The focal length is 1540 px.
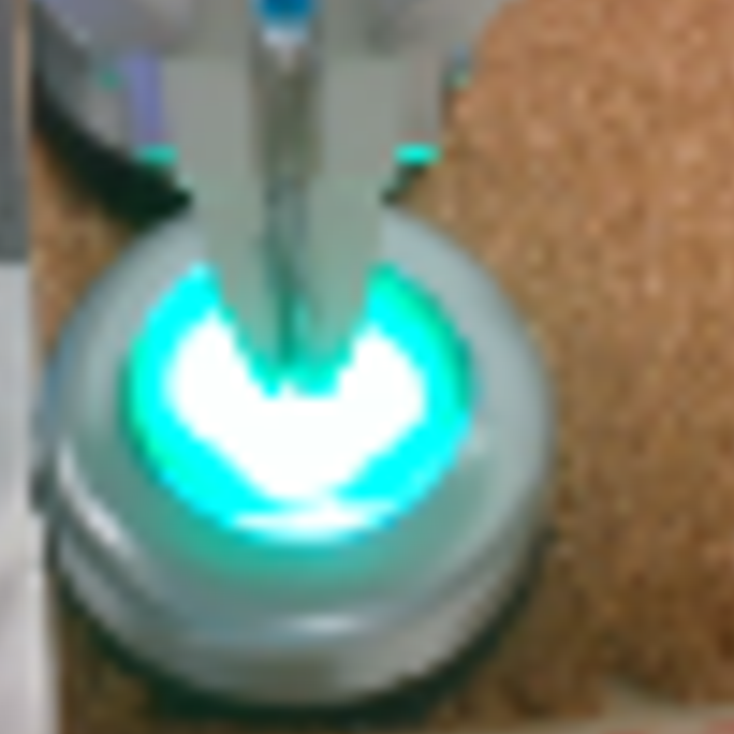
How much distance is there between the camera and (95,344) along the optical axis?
20.1 cm

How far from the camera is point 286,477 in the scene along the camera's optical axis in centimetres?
19.0

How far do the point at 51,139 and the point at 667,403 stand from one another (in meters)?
0.11

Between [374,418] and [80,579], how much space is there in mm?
43

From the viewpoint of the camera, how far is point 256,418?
19.3cm

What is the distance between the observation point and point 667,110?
10.82 inches

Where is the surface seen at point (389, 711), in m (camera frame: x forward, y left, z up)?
(0.217, -0.003, -0.048)

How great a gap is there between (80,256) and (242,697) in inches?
3.33

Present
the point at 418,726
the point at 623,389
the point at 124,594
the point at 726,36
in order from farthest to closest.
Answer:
the point at 726,36
the point at 623,389
the point at 418,726
the point at 124,594

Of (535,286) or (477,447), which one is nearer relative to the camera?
(477,447)

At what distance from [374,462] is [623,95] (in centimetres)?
11.3

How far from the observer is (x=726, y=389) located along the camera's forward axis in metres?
0.25

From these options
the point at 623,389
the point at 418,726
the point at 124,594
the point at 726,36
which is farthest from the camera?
the point at 726,36

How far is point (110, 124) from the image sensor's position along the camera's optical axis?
0.758 ft

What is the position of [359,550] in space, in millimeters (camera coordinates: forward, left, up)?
(189, 1, -22)

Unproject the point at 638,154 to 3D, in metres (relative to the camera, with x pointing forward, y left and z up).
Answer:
(0.269, -0.047, 0.037)

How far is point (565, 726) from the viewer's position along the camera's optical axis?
0.22 m

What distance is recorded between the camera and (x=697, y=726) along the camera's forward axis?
8.90 inches

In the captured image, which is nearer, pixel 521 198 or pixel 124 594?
pixel 124 594

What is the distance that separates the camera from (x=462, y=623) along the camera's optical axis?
0.20 meters

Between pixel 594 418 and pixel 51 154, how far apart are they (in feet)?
0.33

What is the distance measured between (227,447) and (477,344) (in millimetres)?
37
